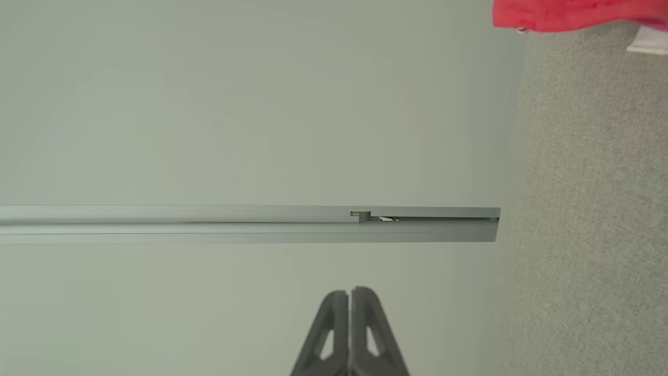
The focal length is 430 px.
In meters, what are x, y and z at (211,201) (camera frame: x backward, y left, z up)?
(-0.747, 0.215, -0.024)

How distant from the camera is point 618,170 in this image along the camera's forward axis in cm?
21.5

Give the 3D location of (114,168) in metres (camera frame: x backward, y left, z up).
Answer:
(-0.736, 0.372, 0.032)

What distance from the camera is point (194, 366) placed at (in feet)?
2.749

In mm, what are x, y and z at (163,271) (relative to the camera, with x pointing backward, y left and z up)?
(-784, 322, -154)

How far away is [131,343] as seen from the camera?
82.7cm

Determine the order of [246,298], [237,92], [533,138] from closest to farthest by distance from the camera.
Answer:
[533,138]
[237,92]
[246,298]

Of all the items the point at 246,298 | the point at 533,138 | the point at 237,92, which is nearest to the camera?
the point at 533,138

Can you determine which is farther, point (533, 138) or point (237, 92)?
point (237, 92)

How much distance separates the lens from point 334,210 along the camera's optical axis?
2.459ft

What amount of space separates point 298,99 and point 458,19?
0.261m

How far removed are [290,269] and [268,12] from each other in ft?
1.366

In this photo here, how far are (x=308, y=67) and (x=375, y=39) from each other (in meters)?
0.107

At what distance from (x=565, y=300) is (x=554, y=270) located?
0.077ft

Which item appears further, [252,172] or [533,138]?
[252,172]

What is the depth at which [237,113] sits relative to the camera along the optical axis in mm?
709

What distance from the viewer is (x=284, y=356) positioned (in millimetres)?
822

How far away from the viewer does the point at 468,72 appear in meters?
0.681

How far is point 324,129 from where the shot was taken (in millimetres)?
711

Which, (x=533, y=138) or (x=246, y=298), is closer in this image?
(x=533, y=138)

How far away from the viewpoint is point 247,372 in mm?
842

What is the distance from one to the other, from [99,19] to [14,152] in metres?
0.272

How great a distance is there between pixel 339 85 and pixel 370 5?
0.383 feet
